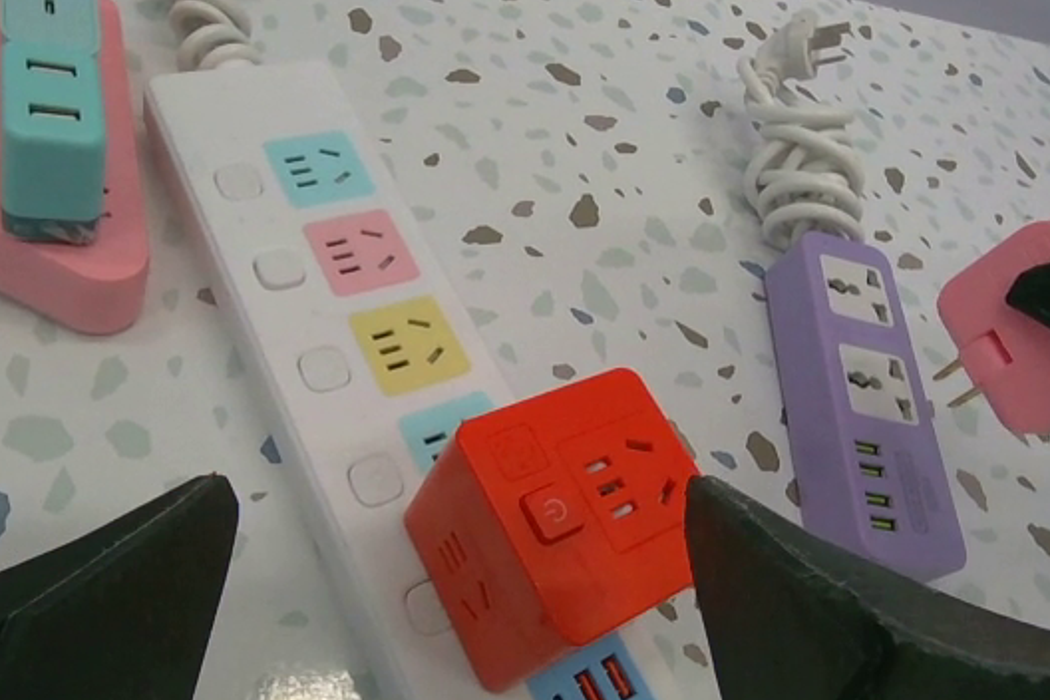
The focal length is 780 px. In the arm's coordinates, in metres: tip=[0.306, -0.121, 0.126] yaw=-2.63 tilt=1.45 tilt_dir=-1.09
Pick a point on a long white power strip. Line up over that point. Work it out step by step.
Long white power strip: pixel (364, 354)
Going straight down, the gripper lands at: (383, 621)
Offset right in the picture ≈ -0.014 m
Offset up in the picture ≈ 0.086 m
Picture right, in the arm's axes = (cos(yaw), sin(yaw)) = (cos(-2.63), sin(-2.63)) = (-0.872, -0.490)
Picture up, in the arm's axes = (-sin(yaw), cos(yaw)) = (0.490, -0.872)
Move = offset right × picture right + offset up × picture up = -0.014 × (-0.872, -0.490) + 0.086 × (0.490, -0.872) = (0.054, -0.068) m
Goal = tip + move = (0.306, -0.121) + (0.054, -0.068) = (0.360, -0.189) m
Length of the move = √(0.054² + (-0.068)²) = 0.087 m
Already lined up (within 0.02 m)? 0.087 ≥ 0.02, so no
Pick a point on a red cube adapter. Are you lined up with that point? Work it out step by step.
Red cube adapter: pixel (547, 514)
Going straight down, the gripper lands at: (383, 621)
Offset right in the picture ≈ 0.027 m
Offset up in the picture ≈ 0.010 m
Picture right, in the arm's axes = (cos(yaw), sin(yaw)) = (cos(-2.63), sin(-2.63)) = (-0.872, -0.490)
Picture up, in the arm's axes = (-sin(yaw), cos(yaw)) = (0.490, -0.872)
Move = offset right × picture right + offset up × picture up = 0.027 × (-0.872, -0.490) + 0.010 × (0.490, -0.872) = (-0.019, -0.022) m
Goal = tip + move = (0.306, -0.121) + (-0.019, -0.022) = (0.287, -0.143) m
Length of the move = √((-0.019)² + (-0.022)²) = 0.029 m
Lined up (within 0.02 m)? 0.029 ≥ 0.02, so no
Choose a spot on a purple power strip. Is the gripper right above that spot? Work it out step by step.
Purple power strip: pixel (874, 488)
Going straight down, the gripper lands at: (383, 621)
Offset right in the picture ≈ 0.184 m
Offset up in the picture ≈ 0.064 m
Picture right, in the arm's axes = (cos(yaw), sin(yaw)) = (cos(-2.63), sin(-2.63)) = (-0.872, -0.490)
Picture up, in the arm's axes = (-sin(yaw), cos(yaw)) = (0.490, -0.872)
Move = offset right × picture right + offset up × picture up = 0.184 × (-0.872, -0.490) + 0.064 × (0.490, -0.872) = (-0.129, -0.146) m
Goal = tip + move = (0.306, -0.121) + (-0.129, -0.146) = (0.177, -0.267) m
Length of the move = √((-0.129)² + (-0.146)²) = 0.195 m
Lined up (within 0.02 m)? 0.195 ≥ 0.02, so no
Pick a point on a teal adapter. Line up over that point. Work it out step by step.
Teal adapter: pixel (52, 86)
Going straight down, the gripper lands at: (383, 621)
Offset right in the picture ≈ -0.114 m
Offset up in the picture ≈ 0.126 m
Picture right, in the arm's axes = (cos(yaw), sin(yaw)) = (cos(-2.63), sin(-2.63)) = (-0.872, -0.490)
Picture up, in the arm's axes = (-sin(yaw), cos(yaw)) = (0.490, -0.872)
Move = offset right × picture right + offset up × picture up = -0.114 × (-0.872, -0.490) + 0.126 × (0.490, -0.872) = (0.161, -0.054) m
Goal = tip + move = (0.306, -0.121) + (0.161, -0.054) = (0.467, -0.175) m
Length of the move = √(0.161² + (-0.054)²) = 0.170 m
Already lined up (within 0.02 m)? 0.170 ≥ 0.02, so no
